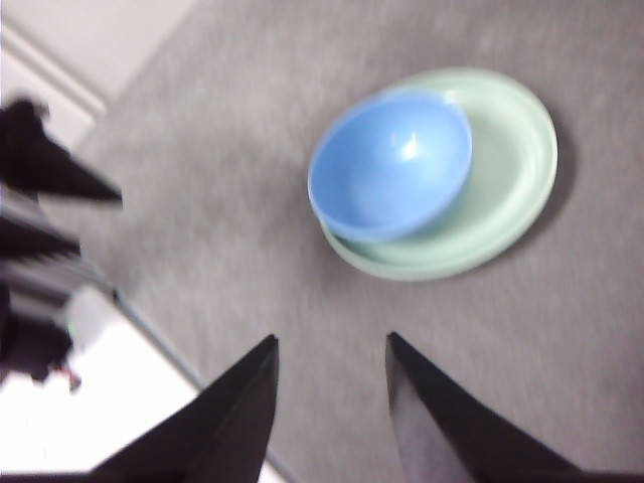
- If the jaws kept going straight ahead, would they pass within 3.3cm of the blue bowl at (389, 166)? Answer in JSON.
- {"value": false}
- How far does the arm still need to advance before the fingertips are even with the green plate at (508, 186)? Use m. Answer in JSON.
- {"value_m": 0.249}
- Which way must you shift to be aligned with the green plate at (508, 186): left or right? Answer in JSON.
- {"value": "right"}
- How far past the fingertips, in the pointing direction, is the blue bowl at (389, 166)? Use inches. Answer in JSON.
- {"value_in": 12.1}
